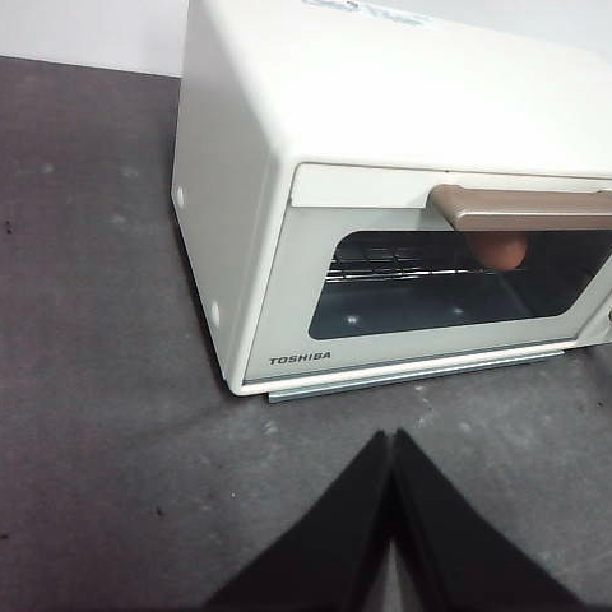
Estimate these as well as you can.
Question: how far up or down should you move the gripper, in its own frame, to line up on the oven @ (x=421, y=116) (mm)? No need to be exact. Return JSON. Count down as positive.
Answer: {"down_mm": -57}

Question: From the wrist camera view, is the oven on the gripper's left side? Return JSON.
Answer: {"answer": false}

Question: Compute the distance along the gripper's forward axis from the finger tips to the oven. In mm, please. No need to be exact. Return JSON.
Answer: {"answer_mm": 227}

